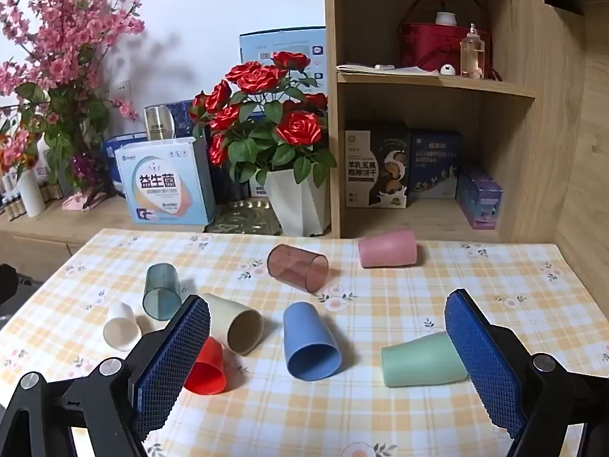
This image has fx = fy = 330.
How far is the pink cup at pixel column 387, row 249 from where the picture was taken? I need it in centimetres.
Close to 59.5cm.

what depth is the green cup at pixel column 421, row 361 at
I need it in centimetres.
The depth is 35.2cm.

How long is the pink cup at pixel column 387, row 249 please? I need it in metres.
Roughly 0.110m.

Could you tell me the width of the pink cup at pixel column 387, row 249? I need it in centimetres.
The pink cup at pixel column 387, row 249: about 6.6cm.

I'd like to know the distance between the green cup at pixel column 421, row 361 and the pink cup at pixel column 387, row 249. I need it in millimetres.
The distance is about 268mm.

